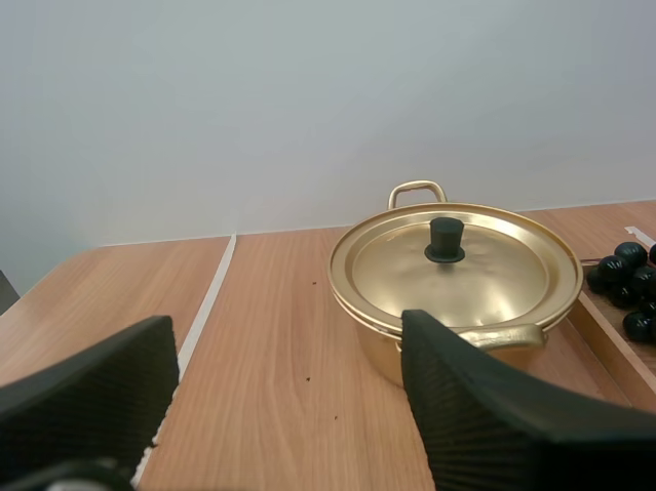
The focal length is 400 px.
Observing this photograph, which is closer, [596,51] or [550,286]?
[550,286]

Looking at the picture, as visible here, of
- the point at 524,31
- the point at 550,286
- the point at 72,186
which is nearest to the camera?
the point at 550,286

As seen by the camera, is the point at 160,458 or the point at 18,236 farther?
the point at 18,236

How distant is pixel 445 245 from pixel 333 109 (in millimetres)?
235

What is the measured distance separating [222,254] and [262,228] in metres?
0.063

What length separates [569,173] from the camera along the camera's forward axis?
46.4 cm

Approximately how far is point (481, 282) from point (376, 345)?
0.264 feet

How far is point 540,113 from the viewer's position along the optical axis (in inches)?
16.98

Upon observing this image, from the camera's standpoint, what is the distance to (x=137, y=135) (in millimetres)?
458

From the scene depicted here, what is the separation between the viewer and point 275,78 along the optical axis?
0.422 m

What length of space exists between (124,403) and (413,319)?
0.075 m

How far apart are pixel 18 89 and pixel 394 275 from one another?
45.3cm

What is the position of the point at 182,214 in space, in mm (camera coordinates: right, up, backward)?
(-185, 39, -509)

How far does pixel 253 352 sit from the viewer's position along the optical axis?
0.333 meters

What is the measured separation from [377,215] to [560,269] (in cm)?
14.9

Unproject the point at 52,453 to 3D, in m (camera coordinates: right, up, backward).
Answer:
(-0.047, -0.036, -0.069)

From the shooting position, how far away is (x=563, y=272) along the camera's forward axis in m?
0.256

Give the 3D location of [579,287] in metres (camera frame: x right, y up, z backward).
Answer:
(0.153, -0.026, -0.239)

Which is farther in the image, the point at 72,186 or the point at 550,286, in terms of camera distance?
the point at 72,186

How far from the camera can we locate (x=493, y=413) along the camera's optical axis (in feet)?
0.207

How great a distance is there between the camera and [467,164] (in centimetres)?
46.3

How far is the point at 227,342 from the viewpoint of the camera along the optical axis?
0.346 metres

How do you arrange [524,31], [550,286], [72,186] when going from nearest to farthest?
[550,286], [524,31], [72,186]
